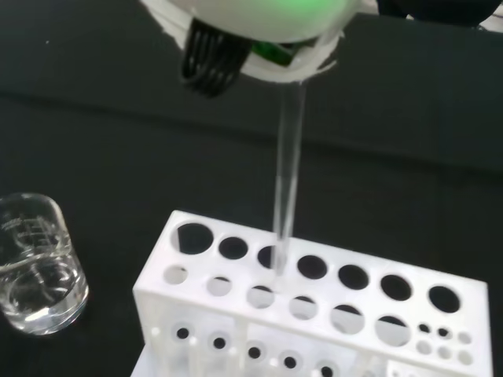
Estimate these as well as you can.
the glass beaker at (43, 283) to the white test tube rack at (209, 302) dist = 138 millimetres
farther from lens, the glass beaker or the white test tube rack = the glass beaker
